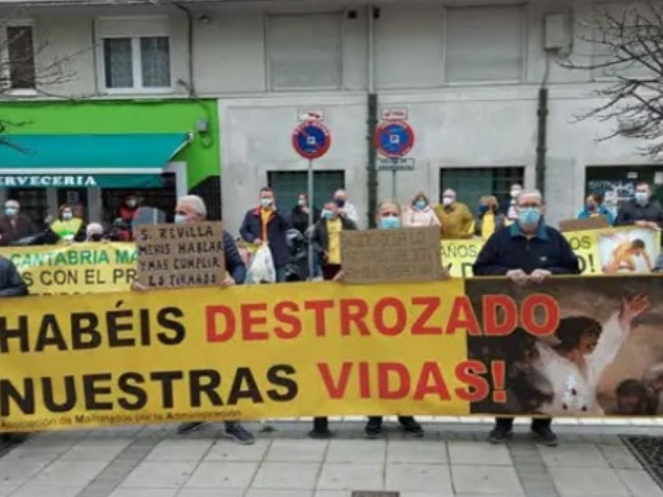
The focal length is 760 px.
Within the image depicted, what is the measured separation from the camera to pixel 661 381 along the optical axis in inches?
211

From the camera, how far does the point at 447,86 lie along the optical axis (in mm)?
16098

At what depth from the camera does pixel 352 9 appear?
15.9 meters

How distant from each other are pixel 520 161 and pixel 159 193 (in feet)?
25.9

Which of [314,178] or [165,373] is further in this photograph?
[314,178]

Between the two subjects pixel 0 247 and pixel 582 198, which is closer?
pixel 0 247

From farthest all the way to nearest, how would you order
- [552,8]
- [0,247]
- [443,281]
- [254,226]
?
[552,8], [254,226], [0,247], [443,281]

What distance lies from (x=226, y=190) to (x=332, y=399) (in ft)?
37.7

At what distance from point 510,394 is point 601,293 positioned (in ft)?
3.17

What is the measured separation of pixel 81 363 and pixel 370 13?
39.3 feet

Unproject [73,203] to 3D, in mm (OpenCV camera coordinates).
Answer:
(-5801, -1008, 16953)

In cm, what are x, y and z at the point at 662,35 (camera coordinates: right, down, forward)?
(222, -143, 516)

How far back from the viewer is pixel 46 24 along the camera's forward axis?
646 inches

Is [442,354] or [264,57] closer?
[442,354]

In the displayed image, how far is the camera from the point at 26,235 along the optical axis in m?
13.0

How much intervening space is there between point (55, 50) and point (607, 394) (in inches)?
577

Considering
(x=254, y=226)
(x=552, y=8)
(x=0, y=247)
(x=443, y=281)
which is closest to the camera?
(x=443, y=281)

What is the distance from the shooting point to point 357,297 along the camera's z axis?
552cm

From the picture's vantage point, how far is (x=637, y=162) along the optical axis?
1588 cm

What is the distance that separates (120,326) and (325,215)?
4966mm

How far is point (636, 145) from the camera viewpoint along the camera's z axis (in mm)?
15827

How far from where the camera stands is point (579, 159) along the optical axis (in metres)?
16.0

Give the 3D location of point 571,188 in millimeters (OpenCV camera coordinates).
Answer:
(4999, -1247, 16021)
